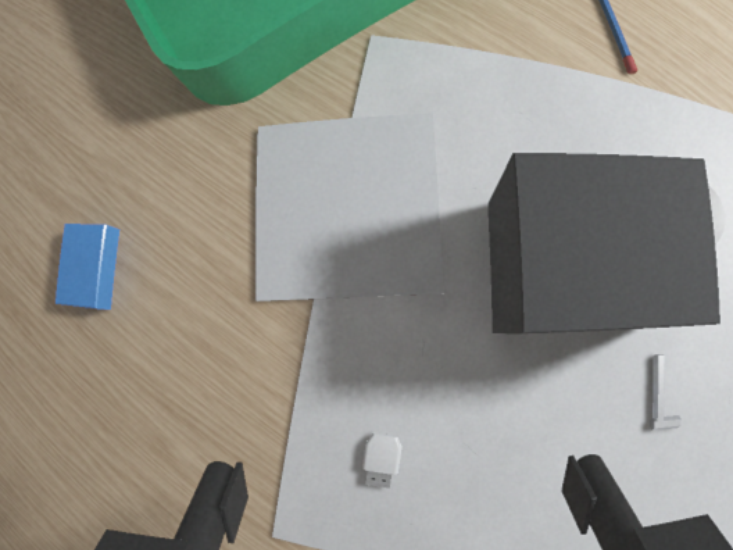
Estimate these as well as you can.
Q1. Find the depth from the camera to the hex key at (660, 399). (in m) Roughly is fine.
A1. ~0.27 m

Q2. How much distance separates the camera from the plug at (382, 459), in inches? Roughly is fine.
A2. ~11 in

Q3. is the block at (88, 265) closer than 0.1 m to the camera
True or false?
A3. false

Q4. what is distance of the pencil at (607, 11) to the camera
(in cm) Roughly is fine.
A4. ~30 cm

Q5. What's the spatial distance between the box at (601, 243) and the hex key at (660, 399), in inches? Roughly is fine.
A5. ~5 in

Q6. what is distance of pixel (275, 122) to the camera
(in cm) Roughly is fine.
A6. ~32 cm

